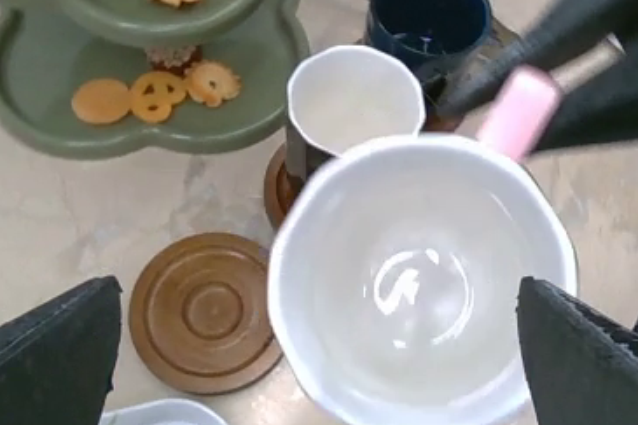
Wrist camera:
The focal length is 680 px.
### In the image, should the cup move up or down to reach the brown saucer at (x=200, y=333)?
down

### Which lateral direction increases the gripper's distance from the brown saucer at (x=200, y=333)?
right

### gripper goes 57cm forward, fingertips past the cup?
yes

